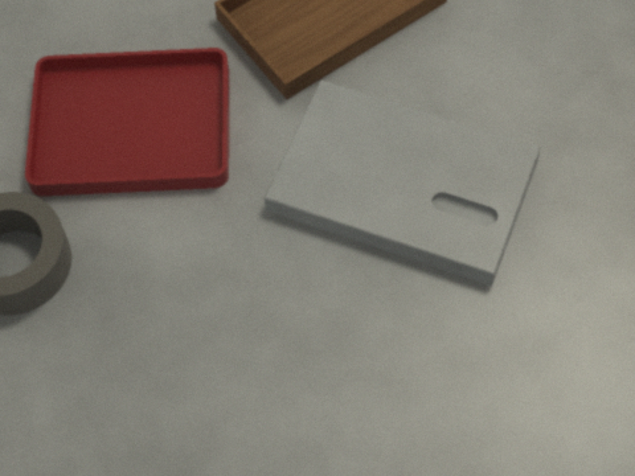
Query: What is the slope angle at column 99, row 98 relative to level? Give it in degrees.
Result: 0 deg.
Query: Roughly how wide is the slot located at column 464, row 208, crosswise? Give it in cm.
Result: 0.9 cm.
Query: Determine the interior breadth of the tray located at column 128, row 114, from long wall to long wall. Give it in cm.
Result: 6.6 cm.
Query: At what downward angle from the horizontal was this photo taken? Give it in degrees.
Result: 62 deg.
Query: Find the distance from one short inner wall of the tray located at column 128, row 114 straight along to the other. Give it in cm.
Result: 8.5 cm.
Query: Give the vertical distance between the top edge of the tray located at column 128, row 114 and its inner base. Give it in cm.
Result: 0.8 cm.
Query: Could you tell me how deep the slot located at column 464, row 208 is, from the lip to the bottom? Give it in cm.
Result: 0.4 cm.
